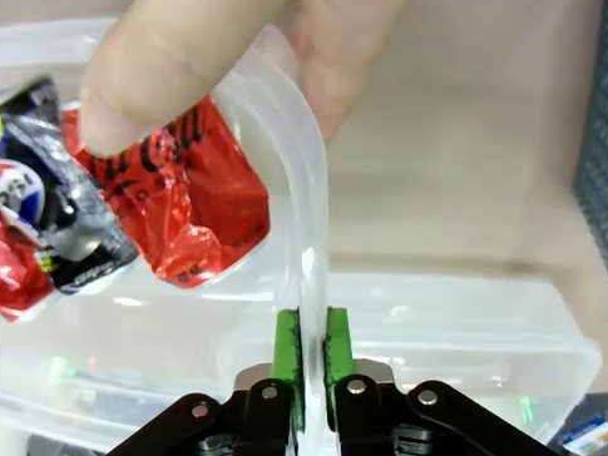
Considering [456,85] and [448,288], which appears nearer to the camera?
[456,85]

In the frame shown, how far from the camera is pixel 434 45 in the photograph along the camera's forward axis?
0.932 feet

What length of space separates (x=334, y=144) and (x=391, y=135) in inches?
1.71

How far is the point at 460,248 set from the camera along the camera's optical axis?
1.256 feet

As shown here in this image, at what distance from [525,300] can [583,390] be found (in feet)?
0.330

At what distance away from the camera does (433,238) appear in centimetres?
37.9

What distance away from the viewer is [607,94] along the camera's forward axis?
0.256 metres

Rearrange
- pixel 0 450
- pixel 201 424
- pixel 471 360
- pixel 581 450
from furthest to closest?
1. pixel 581 450
2. pixel 0 450
3. pixel 471 360
4. pixel 201 424

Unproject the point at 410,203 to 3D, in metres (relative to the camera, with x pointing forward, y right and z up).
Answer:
(0.361, 0.086, 0.020)

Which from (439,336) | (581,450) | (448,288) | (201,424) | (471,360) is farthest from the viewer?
(581,450)

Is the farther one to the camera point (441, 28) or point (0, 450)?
point (0, 450)

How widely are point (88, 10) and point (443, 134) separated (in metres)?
0.282

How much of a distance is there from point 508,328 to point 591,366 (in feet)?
0.285

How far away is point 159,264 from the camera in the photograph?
0.183 m

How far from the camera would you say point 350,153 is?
1.117 ft

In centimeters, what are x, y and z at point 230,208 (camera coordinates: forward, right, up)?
(18.3, -3.0, 0.8)

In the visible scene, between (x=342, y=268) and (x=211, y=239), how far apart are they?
24.1 centimetres

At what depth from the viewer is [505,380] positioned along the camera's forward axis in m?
0.488

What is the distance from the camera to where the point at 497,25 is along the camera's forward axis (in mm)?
269

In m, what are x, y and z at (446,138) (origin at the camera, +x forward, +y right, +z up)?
(0.324, 0.106, 0.067)

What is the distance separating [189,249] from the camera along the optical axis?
0.182 m

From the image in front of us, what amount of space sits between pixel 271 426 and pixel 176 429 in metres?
0.022

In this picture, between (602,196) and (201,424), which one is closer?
(201,424)
